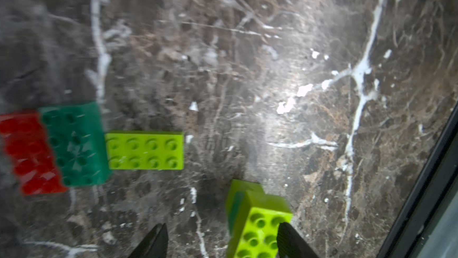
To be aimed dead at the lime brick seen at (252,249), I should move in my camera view down.
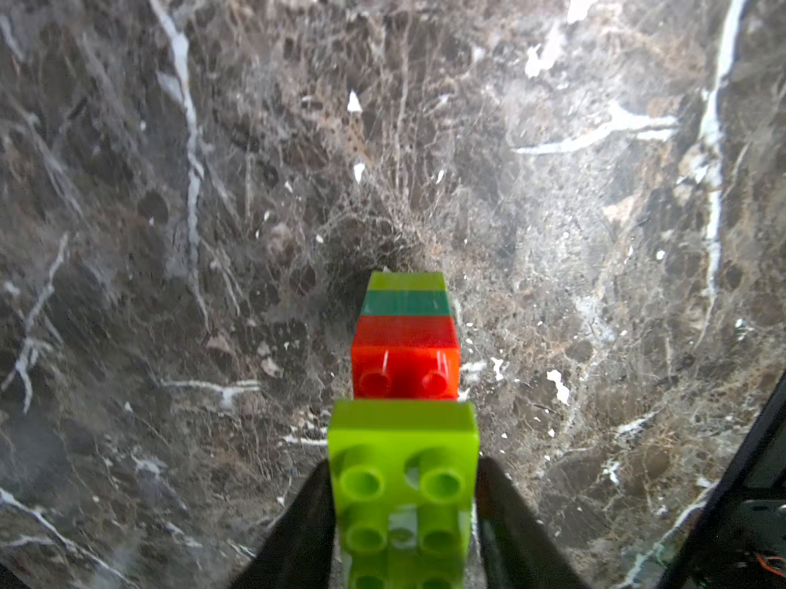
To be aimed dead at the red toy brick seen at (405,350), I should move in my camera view up.
